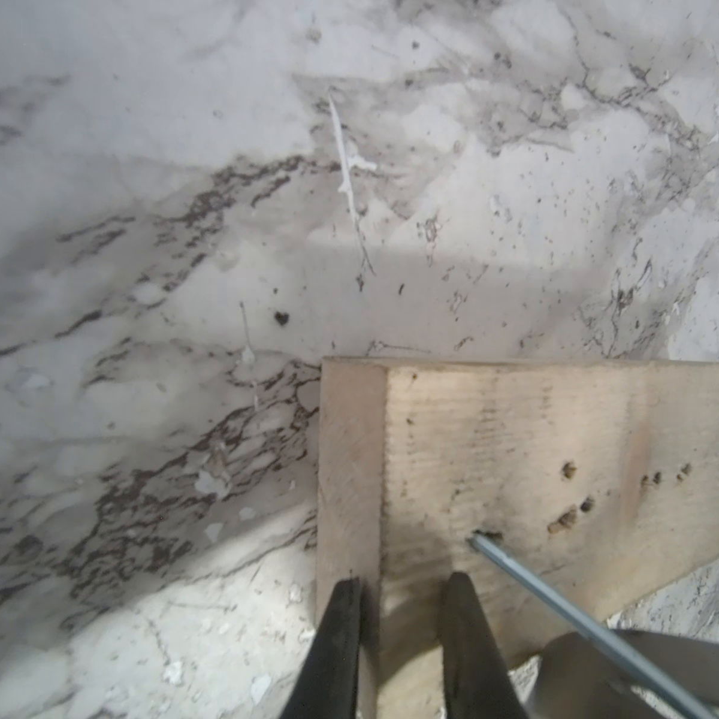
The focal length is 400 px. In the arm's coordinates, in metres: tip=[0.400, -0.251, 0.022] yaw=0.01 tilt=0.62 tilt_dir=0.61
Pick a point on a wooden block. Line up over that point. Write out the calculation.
Wooden block: pixel (553, 447)
Spot straight below the gripper: (357, 559)
Error right in the image ≈ 0.037 m
Error up in the image ≈ 0.031 m
Image right, in the arm's axes = (cos(yaw), sin(yaw)) = (cos(0.01), sin(0.01)) = (1.000, 0.010)
Image up, in the arm's axes = (-sin(yaw), cos(yaw)) = (-0.010, 1.000)
Move = error right × image right + error up × image up = 0.037 × (1.000, 0.010) + 0.031 × (-0.010, 1.000) = (0.037, 0.031) m
Goal = tip + move = (0.400, -0.251) + (0.037, 0.031) = (0.437, -0.220) m
Distance to move = √(0.037² + 0.031²) = 0.048 m
Lined up before moving (within 0.02 m)? 0.048 ≥ 0.02, so no
